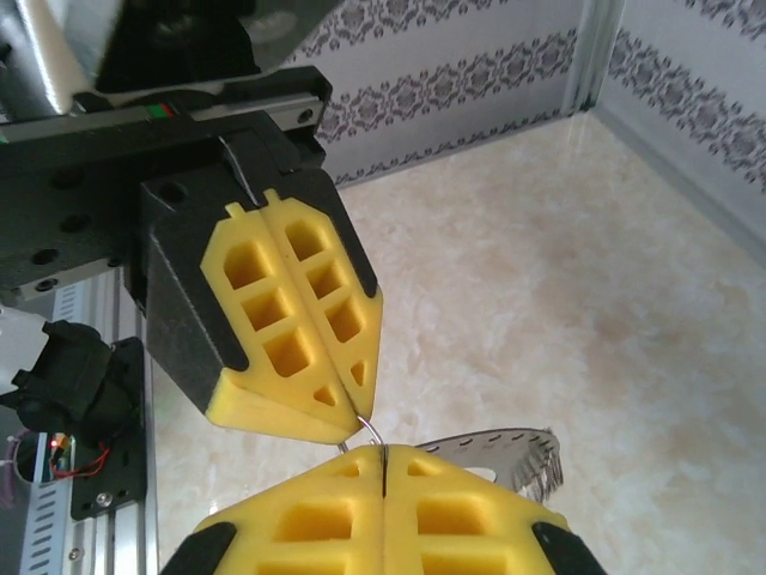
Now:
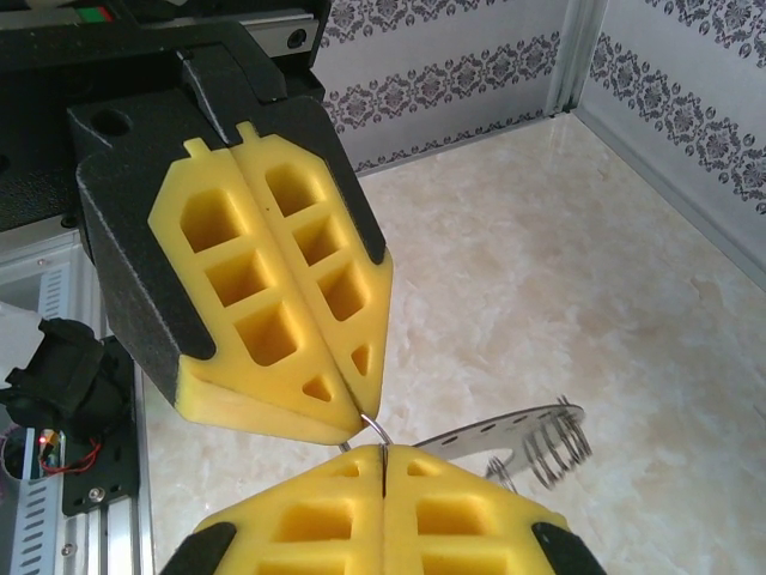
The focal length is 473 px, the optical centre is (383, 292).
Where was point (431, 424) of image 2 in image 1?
[441, 432]
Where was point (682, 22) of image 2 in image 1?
[705, 15]
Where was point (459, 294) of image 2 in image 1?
[471, 298]
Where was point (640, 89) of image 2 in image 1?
[661, 85]
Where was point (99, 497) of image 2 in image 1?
[107, 502]
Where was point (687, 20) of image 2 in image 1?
[710, 13]
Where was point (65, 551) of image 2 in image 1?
[72, 556]
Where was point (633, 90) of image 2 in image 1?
[654, 87]
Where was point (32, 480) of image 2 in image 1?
[43, 484]
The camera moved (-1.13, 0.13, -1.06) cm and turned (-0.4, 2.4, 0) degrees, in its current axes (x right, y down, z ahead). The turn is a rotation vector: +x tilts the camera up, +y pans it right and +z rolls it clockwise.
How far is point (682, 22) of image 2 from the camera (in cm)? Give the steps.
Same point in image 1: (705, 15)
Lens distortion: small
Corrected for the turn = (705, 15) rotated by (0.4, -2.4, 0) degrees = (678, 18)
Disparity in x = 678 - 682 = -4 px, too small to triangulate
Depth by eye ≈ 57.4 cm
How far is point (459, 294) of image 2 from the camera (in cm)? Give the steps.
Same point in image 1: (471, 298)
Lens distortion: small
Corrected for the turn = (471, 298) rotated by (0.4, -2.4, 0) degrees = (451, 295)
Disparity in x = 451 - 459 = -8 px, too small to triangulate
Depth by eye ≈ 57.1 cm
